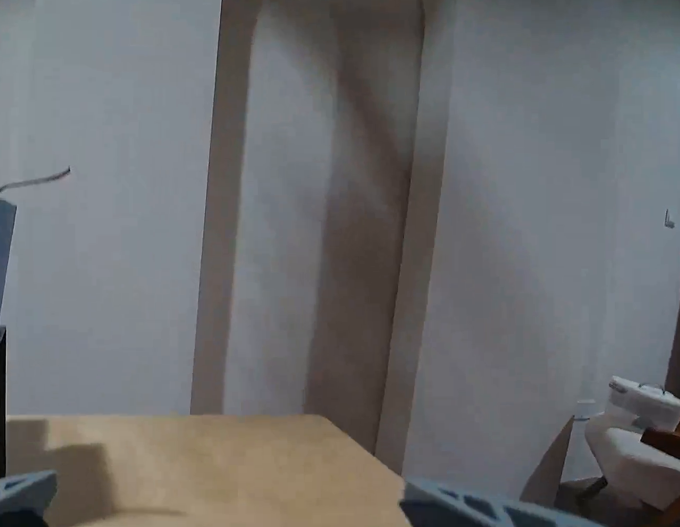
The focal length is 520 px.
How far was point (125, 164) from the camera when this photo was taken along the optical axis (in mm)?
1328

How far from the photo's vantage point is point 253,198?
170.4cm

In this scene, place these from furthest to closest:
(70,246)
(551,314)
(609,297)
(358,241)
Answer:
(609,297)
(551,314)
(358,241)
(70,246)

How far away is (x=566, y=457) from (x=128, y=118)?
2.349m

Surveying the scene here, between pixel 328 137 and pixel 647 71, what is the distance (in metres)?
1.893

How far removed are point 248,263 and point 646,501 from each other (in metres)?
1.600

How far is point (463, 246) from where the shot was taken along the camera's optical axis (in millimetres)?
1863

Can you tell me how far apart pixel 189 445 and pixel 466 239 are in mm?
1495

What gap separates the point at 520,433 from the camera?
80.91 inches

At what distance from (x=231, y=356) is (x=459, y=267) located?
0.841m

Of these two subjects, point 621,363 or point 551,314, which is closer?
point 551,314

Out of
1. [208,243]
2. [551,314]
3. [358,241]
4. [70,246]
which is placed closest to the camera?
[70,246]

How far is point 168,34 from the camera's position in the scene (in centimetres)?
136.9

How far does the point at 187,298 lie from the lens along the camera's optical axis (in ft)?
4.658

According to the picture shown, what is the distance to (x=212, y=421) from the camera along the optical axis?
607 mm

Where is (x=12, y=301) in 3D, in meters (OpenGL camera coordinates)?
(-0.947, -0.092, -1.338)

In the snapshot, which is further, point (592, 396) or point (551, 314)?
point (592, 396)

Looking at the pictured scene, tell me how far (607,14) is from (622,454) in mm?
1719

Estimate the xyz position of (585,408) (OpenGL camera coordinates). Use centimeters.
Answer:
(116.1, -65.4, -242.8)

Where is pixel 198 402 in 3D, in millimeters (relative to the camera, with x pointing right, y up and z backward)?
(-459, -463, -1640)

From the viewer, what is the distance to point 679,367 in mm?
2937

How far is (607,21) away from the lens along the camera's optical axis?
2173 mm
